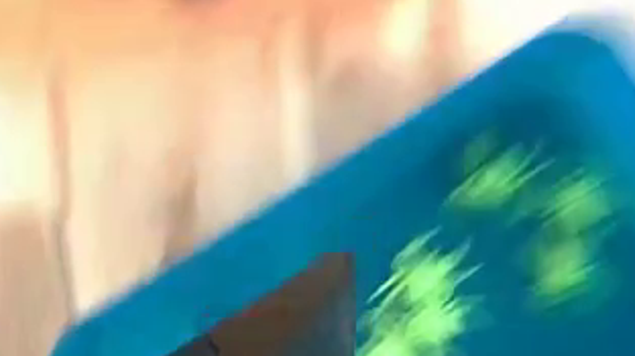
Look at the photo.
1. hey which is further back, the point at (x=617, y=104) or the point at (x=100, y=271)
The point at (x=100, y=271).
2. Report the point-to-point distance between the point at (x=617, y=104) and the point at (x=558, y=17). (in centimetres)
3.8 cm.
3. The point at (x=444, y=283) to the point at (x=155, y=316), how far, in centimetres?
9.5 cm.
4. What's the distance from my viewpoint to the point at (x=17, y=165), in centimetres?
26.7 cm.
